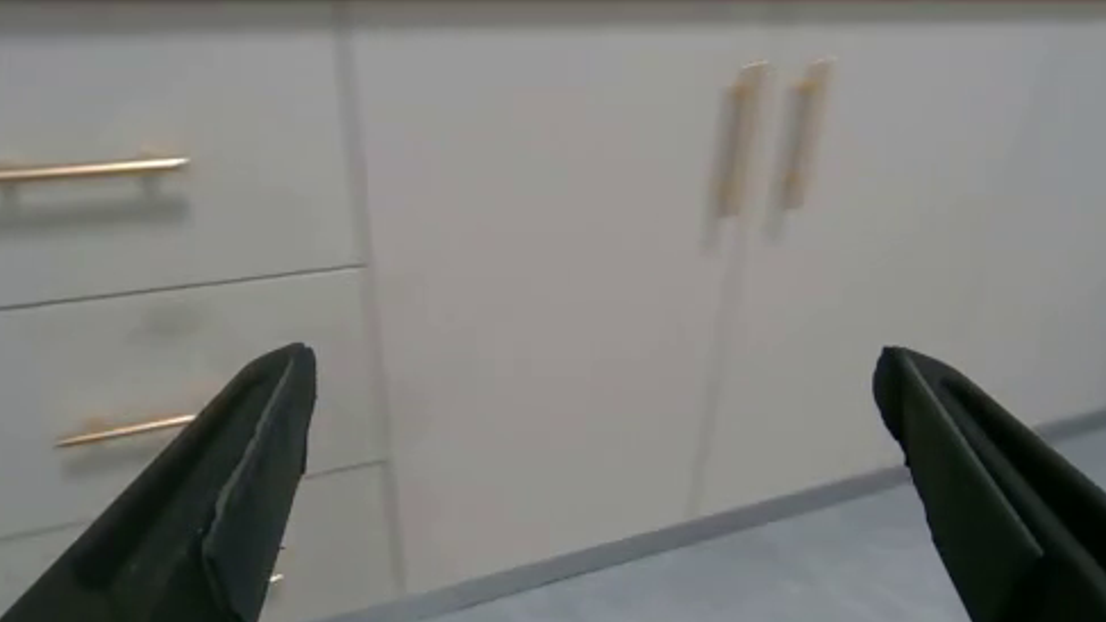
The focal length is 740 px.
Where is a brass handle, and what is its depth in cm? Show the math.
Pixel: (809, 89)
Opposite edges: (787, 208), (815, 63)
Size in pixels = √((815 − 787)² + (208 − 63)²) = 148 px
Actual size ≈ 14.7 cm
Depth = focal length × actual size ÷ size in pixels = 740 × 14.7 ÷ 148 = 73.5 cm
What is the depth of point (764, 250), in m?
0.83
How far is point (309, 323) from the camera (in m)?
0.67
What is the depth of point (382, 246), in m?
0.65
